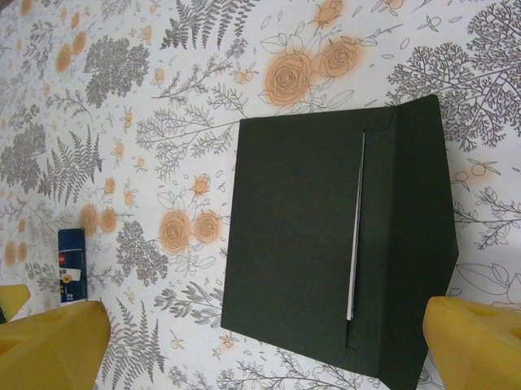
Is the letter lost if only the left half of the frame is kept?
A: yes
B: no
A
If the gripper and the letter were listed in the camera's left-to-right order, would the letter come last?
A: no
B: yes
B
